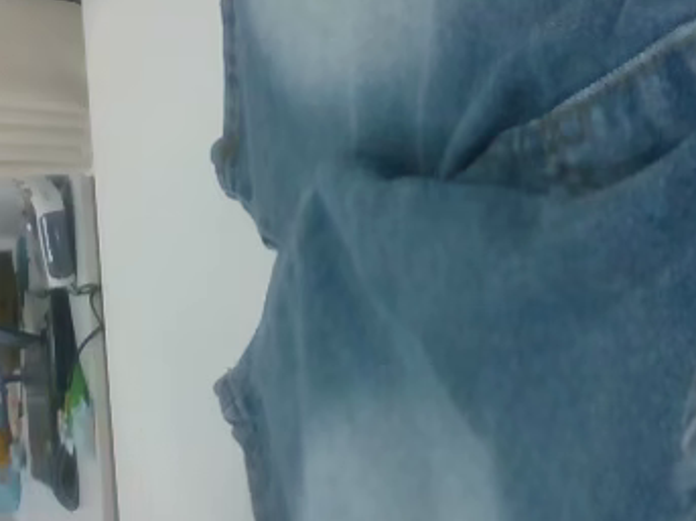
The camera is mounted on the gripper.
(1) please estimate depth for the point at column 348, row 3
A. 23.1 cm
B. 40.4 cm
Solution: B
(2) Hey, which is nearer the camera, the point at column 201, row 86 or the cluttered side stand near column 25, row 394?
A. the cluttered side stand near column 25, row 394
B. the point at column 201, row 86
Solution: B
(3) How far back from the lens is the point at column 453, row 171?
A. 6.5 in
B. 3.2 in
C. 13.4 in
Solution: C
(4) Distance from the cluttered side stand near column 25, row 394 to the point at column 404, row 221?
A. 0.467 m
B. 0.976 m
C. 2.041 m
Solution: C
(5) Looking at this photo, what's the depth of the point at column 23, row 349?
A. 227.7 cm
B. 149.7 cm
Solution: A
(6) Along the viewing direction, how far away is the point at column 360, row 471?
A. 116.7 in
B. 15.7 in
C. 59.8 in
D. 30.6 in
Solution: B
